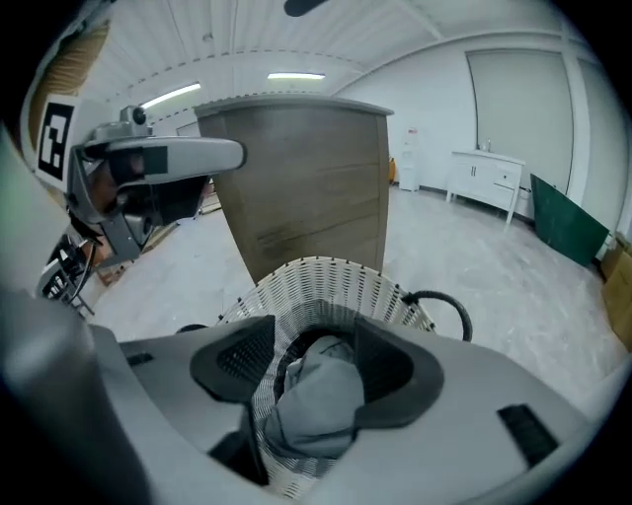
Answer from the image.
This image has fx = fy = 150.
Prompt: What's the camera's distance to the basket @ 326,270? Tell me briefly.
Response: 35.3 cm from the camera.

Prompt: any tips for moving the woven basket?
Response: lift it by its dark curved handles and keep it upright so nothing falls out.

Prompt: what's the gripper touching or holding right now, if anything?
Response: it looks like its jaws are around or just above some crumpled grey fabric, though it's hard to tell if it's actually gripping it.

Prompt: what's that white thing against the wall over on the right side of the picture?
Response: it's a white cabinet with doors and drawers, standing on legs.

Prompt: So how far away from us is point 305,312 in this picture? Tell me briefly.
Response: About 41.5 cm from the camera.

